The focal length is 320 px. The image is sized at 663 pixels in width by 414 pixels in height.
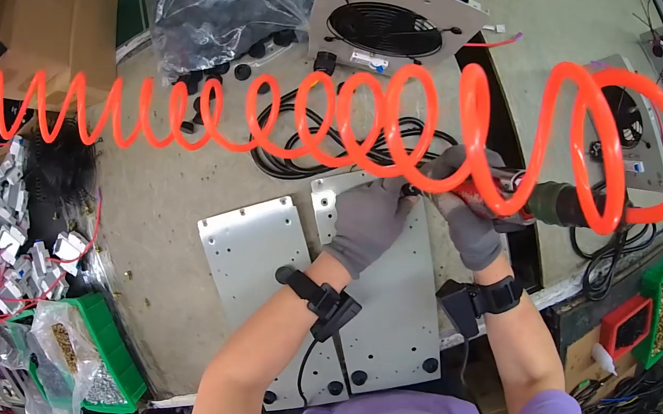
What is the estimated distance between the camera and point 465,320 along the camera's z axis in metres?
0.33

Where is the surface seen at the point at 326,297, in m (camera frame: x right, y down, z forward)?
(-0.005, 0.101, 0.349)

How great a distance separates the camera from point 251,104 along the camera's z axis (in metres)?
0.26

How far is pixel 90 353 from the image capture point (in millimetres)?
411

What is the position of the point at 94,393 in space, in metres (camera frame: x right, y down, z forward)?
(-0.474, 0.361, 0.433)

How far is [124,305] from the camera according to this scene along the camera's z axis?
1.600 feet

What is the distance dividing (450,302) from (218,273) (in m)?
0.32

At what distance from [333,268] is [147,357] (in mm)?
428

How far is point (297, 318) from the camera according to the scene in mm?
331

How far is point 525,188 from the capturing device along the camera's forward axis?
0.529ft

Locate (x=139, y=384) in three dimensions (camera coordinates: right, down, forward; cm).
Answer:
(-37.4, 33.8, 47.6)

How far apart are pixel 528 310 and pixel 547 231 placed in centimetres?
24.5

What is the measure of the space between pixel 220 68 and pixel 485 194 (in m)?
0.42

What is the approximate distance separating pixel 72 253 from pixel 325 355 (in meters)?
0.48

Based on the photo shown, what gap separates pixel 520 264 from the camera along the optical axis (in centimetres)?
75.2

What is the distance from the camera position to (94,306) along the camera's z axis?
0.43 metres

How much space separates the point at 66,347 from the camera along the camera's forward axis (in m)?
0.42
